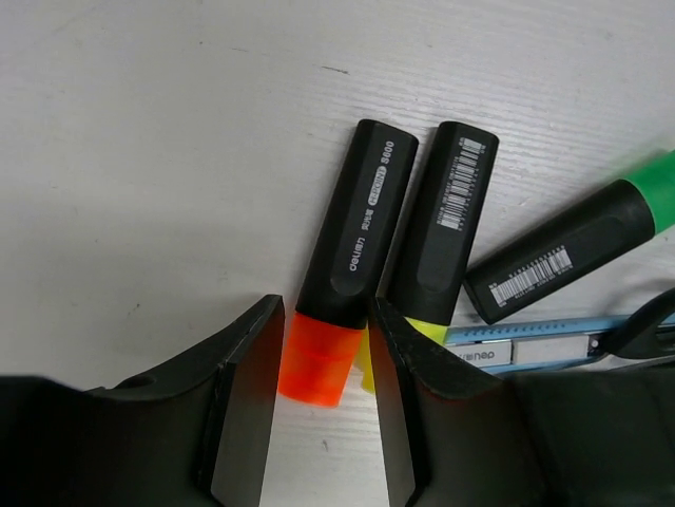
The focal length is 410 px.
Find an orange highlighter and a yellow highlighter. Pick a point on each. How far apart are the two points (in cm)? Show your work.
Orange highlighter: at (353, 243), depth ≈ 14.6 cm
Yellow highlighter: at (448, 232), depth ≈ 14.9 cm
Gap across the image ≈ 3.5 cm
Depth gap = 14.9 − 14.6 = 0.3 cm
Straight-line distance = √(gap across the image² + depth gap²) = √(3.5² + 0.3²) = 3.5 cm
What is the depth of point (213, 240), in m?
0.155
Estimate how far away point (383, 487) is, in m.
0.176
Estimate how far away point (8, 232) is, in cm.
14.7
